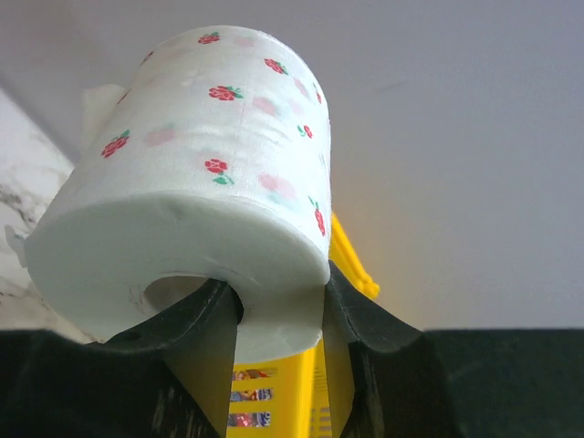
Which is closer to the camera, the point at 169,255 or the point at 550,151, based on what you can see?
the point at 169,255

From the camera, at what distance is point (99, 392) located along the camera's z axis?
0.148 ft

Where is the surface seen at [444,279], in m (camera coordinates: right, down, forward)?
(0.182, 0.071, 0.433)

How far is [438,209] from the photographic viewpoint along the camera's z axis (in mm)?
362

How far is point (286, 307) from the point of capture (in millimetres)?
125

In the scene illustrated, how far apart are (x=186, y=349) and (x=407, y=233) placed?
351mm

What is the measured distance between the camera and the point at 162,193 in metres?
0.090

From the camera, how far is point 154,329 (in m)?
0.078

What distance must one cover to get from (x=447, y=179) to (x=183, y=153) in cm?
29.5

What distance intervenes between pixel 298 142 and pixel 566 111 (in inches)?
10.58

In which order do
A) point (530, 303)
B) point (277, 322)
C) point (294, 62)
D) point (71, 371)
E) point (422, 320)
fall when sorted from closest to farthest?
point (71, 371)
point (277, 322)
point (294, 62)
point (530, 303)
point (422, 320)

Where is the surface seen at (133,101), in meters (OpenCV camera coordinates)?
(-0.057, -0.042, 0.126)

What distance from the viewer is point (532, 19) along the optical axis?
24.3 cm

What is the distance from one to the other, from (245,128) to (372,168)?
0.242 m

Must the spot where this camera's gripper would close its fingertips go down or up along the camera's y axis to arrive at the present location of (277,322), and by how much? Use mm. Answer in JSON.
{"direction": "down", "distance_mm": 18}

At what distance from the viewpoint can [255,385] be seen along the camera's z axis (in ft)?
0.776

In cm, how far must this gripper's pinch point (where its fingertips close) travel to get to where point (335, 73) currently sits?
19.6

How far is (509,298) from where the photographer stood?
0.442 meters

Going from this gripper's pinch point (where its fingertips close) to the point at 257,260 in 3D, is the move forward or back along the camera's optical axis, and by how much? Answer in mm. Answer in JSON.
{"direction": "back", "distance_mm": 41}

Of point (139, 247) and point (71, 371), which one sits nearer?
point (71, 371)

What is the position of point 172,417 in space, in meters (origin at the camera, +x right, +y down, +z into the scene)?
(-0.022, 0.036, 0.065)

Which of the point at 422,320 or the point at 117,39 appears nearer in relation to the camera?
the point at 117,39

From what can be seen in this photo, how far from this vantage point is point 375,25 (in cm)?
25.7

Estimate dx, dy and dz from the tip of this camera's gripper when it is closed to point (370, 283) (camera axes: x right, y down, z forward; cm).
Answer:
(9.3, 5.1, 25.7)

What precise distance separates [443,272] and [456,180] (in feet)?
0.443

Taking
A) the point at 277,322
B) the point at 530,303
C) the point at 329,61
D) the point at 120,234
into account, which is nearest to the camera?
the point at 120,234

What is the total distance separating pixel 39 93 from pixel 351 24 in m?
0.292
